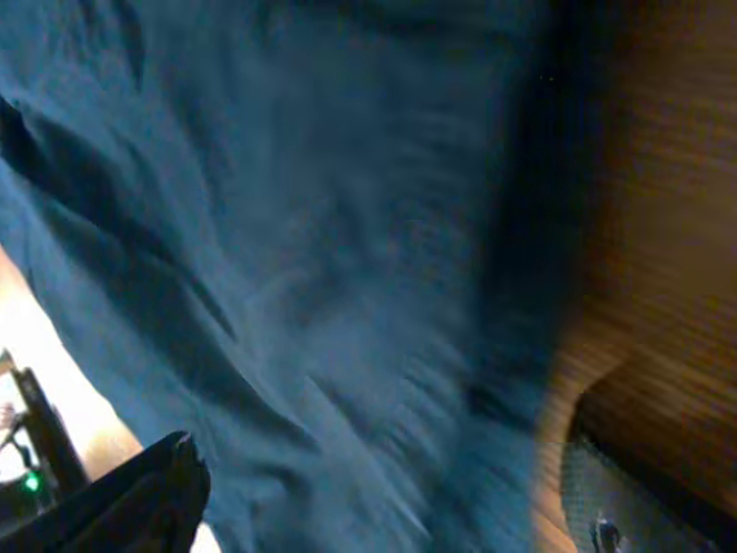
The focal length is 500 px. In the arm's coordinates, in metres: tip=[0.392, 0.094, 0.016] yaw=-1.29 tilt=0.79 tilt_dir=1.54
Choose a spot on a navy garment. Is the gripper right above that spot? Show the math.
Navy garment: at (266, 178)
Where the gripper would land: (467, 408)
Gap right in the image ≈ -0.067 m
Gap up in the image ≈ 0.050 m
Image right, in the arm's axes = (cos(yaw), sin(yaw)) = (cos(-1.29), sin(-1.29)) = (0.277, -0.961)
Image up, in the arm's axes = (-sin(yaw), cos(yaw)) = (0.961, 0.277)
Move = gap right * image right + gap up * image up = -0.067 * (0.277, -0.961) + 0.050 * (0.961, 0.277) = (0.029, 0.078) m
New position = tip + move = (0.392, 0.094) + (0.029, 0.078) = (0.421, 0.172) m
Distance to move = sqrt(0.029^2 + 0.078^2) = 0.083 m
Lined up (within 0.02 m)? 0.083 >= 0.02, so no
